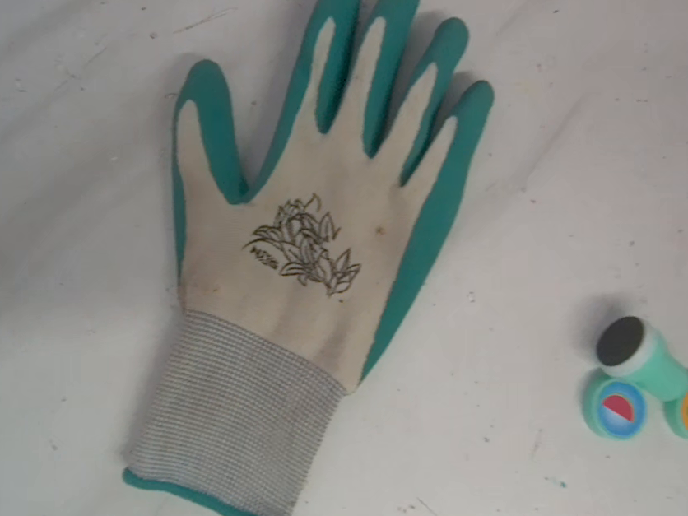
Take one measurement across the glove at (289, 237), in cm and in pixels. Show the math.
True size ≈ 11.0 cm
Endpoints: (173, 189), (417, 292)
Apparent size = sqrt((417 - 173)^2 + (292 - 189)^2) = 265 px
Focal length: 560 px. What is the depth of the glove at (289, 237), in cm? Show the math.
Depth = focal length * true size / apparent size = 560 * 11.0 / 265 = 23.2 cm
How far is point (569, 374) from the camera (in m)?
0.250
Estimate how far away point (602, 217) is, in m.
0.257
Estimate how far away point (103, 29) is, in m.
0.244
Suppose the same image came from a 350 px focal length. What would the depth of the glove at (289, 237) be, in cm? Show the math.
Depth = focal length * true size / apparent size = 350 * 11.0 / 265 = 14.5 cm
